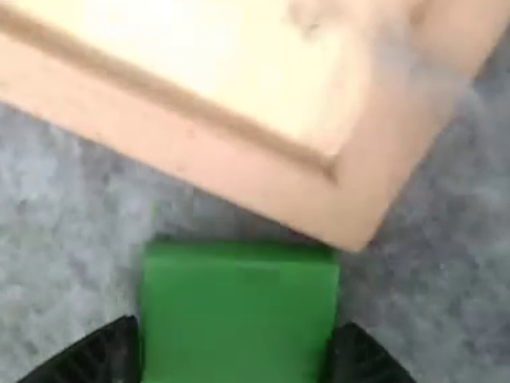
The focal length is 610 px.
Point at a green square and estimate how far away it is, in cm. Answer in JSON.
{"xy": [236, 316], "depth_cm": 11.4}
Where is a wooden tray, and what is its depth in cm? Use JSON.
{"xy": [275, 88], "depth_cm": 10.2}
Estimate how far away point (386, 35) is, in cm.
9.7
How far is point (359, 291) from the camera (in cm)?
12.0
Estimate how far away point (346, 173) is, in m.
0.102
